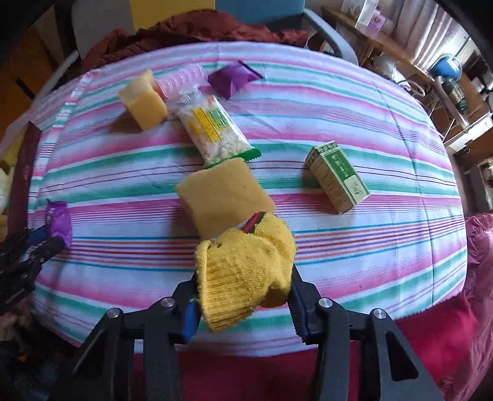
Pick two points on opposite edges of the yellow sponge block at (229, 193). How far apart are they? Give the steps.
True span ≈ 6.1 cm
Opposite edges: (188, 212), (257, 181)
Span in the image = √((257 - 188)² + (212 - 181)²) = 76 px
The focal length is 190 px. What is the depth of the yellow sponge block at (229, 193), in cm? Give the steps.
Depth = focal length × true span / span in the image = 190 × 6.1 / 76 = 15.2 cm
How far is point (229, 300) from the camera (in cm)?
7.9
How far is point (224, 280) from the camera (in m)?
0.082
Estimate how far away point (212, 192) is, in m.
0.146
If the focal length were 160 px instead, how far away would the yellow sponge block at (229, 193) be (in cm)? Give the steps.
Depth = focal length × true span / span in the image = 160 × 6.1 / 76 = 12.8 cm
